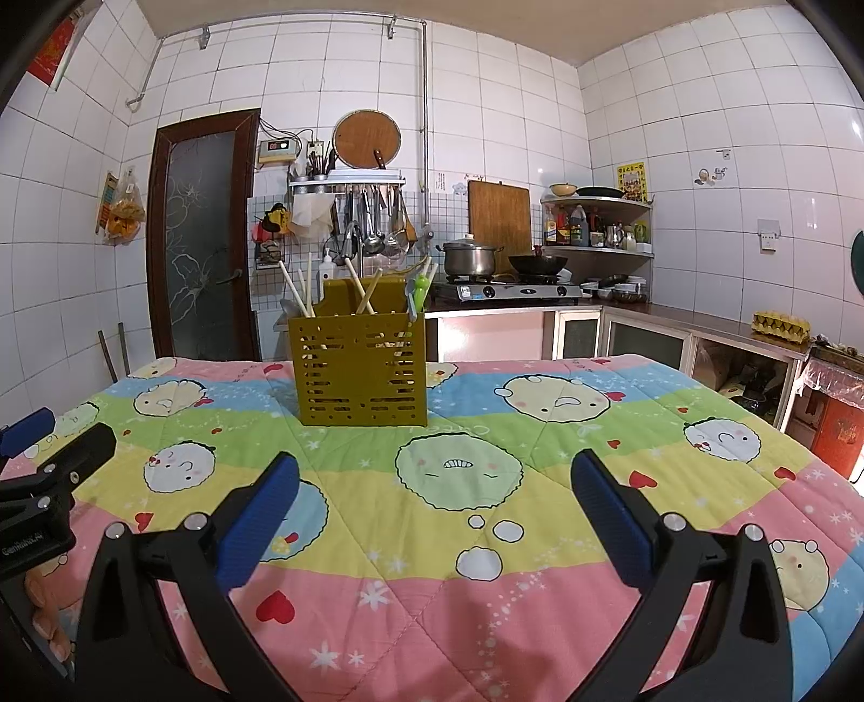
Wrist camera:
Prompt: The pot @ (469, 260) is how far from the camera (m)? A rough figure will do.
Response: 1.5

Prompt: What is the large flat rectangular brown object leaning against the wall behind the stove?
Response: A cutting board

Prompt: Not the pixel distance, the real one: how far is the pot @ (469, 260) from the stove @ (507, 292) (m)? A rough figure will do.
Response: 0.2

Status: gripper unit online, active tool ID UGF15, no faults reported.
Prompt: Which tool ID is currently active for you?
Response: The active tool ID is UGF15.

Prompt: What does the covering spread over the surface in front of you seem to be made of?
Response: Quilted fabric

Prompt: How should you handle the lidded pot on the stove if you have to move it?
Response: Grip it firmly by its side handles and keep it level, since it may be hot or full.

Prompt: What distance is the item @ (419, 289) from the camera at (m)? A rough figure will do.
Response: 0.4

